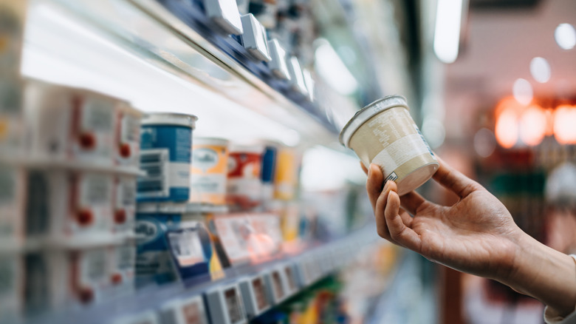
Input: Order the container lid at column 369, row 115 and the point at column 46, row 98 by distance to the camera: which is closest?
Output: The point at column 46, row 98.
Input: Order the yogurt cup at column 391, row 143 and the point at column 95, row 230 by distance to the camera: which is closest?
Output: The point at column 95, row 230.
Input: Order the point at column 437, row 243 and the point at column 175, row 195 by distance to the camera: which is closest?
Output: The point at column 175, row 195.
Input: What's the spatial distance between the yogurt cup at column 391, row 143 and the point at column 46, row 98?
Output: 36 centimetres.
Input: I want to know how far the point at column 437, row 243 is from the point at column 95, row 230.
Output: 40 centimetres.
